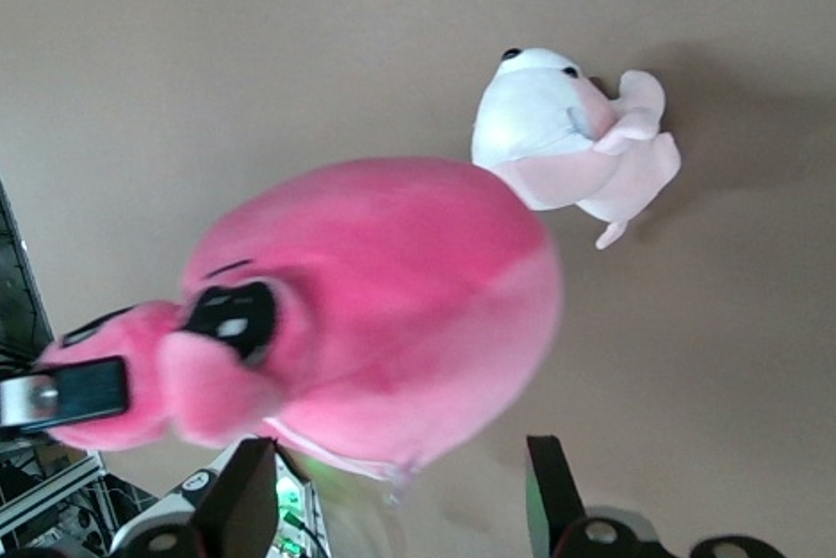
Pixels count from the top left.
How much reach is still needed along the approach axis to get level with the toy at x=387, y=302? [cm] approx. 1.0 cm
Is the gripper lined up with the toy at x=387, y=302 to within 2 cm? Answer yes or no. no
